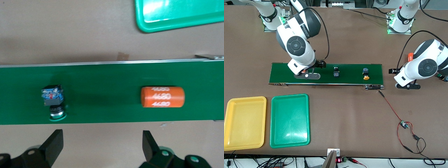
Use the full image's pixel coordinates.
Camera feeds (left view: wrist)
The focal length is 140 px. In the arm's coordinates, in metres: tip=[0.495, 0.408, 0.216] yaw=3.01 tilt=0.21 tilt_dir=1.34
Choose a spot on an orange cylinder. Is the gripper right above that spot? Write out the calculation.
Orange cylinder: pixel (163, 97)
Spot straight below the gripper: (108, 89)
Error right in the image ≈ 0.114 m
Error up in the image ≈ -0.005 m
Image right, in the arm's axes = (cos(yaw), sin(yaw)) = (cos(3.01), sin(3.01)) = (-0.991, 0.131)
Image up, in the arm's axes = (-sin(yaw), cos(yaw)) = (-0.131, -0.991)
Move = error right × image right + error up × image up = 0.114 × (-0.991, 0.131) + (-0.005) × (-0.131, -0.991) = (-0.112, 0.020) m
New position = tip + move = (0.495, 0.408) + (-0.112, 0.020) = (0.383, 0.428) m
Length of the move = √((-0.112)² + 0.020²) = 0.114 m
Lined up (within 0.02 m)? 0.114 ≥ 0.02, so no
